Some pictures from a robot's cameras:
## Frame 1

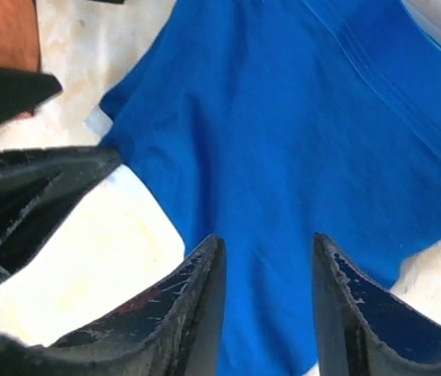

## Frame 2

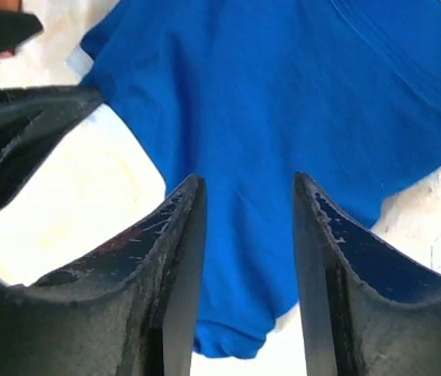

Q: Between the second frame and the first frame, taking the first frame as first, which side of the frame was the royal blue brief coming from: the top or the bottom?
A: The bottom.
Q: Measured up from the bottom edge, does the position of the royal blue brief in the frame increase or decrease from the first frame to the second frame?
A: Increase.
